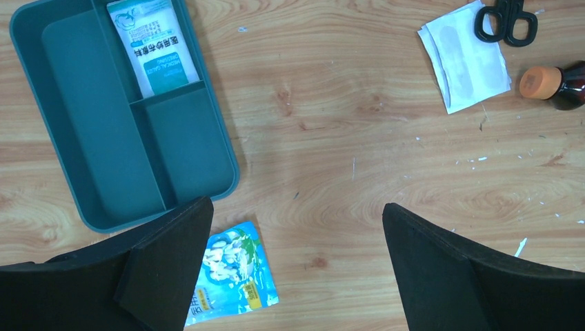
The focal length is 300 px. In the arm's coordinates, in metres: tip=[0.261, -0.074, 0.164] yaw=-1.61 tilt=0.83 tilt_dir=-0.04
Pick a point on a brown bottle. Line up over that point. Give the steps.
Brown bottle: at (553, 84)
Going straight down, the gripper lands at: (298, 180)
Offset right in the image ≈ 0.223 m
Offset up in the image ≈ 0.094 m
Image right, in the arm's axes = (cos(yaw), sin(yaw)) = (cos(-1.61), sin(-1.61)) = (-0.039, -0.999)
Image up, in the arm's axes = (-sin(yaw), cos(yaw)) = (0.999, -0.039)
Move = offset right · image right + offset up · image up = 0.223 · (-0.039, -0.999) + 0.094 · (0.999, -0.039) = (0.085, -0.226) m
New position = tip + move = (0.261, -0.074) + (0.085, -0.226) = (0.346, -0.300) m
Distance to move = √(0.085² + (-0.226)²) = 0.241 m
Already lined up (within 0.02 m)? 0.241 ≥ 0.02, so no
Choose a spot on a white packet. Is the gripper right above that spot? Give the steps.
White packet: at (143, 17)
Going straight down, the gripper lands at: (298, 180)
Offset right in the image ≈ -0.152 m
Offset up in the image ≈ 0.155 m
Image right, in the arm's axes = (cos(yaw), sin(yaw)) = (cos(-1.61), sin(-1.61)) = (-0.039, -0.999)
Image up, in the arm's axes = (-sin(yaw), cos(yaw)) = (0.999, -0.039)
Move = offset right · image right + offset up · image up = -0.152 · (-0.039, -0.999) + 0.155 · (0.999, -0.039) = (0.161, 0.146) m
New position = tip + move = (0.261, -0.074) + (0.161, 0.146) = (0.422, 0.072) m
Distance to move = √(0.161² + 0.146²) = 0.217 m
Lined up (within 0.02 m)? 0.217 ≥ 0.02, so no
